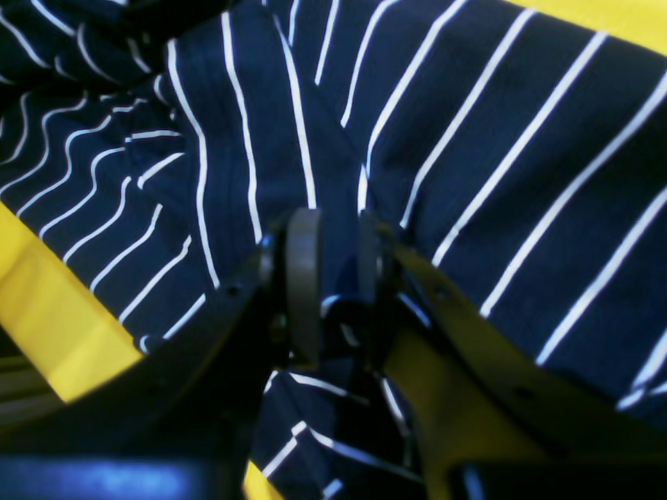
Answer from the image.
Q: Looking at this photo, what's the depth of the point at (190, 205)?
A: It's roughly 192 mm from the lens.
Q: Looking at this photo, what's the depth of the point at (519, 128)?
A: It's roughly 147 mm from the lens.
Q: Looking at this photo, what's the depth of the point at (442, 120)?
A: It's roughly 159 mm from the lens.
